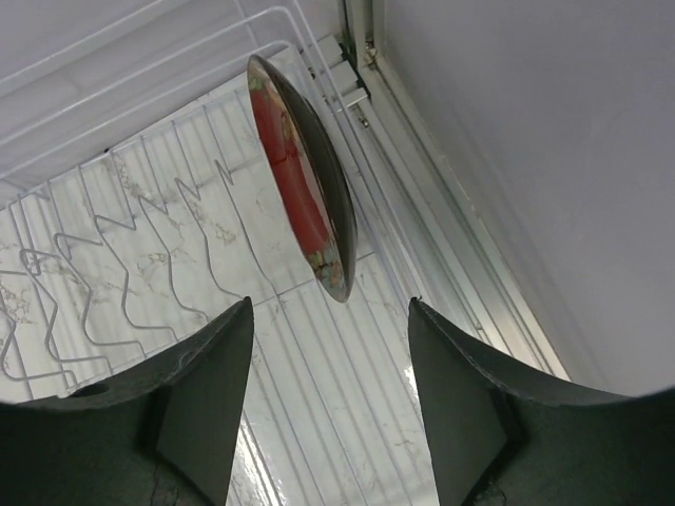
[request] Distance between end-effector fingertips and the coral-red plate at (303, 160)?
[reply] Close to 82 millimetres.
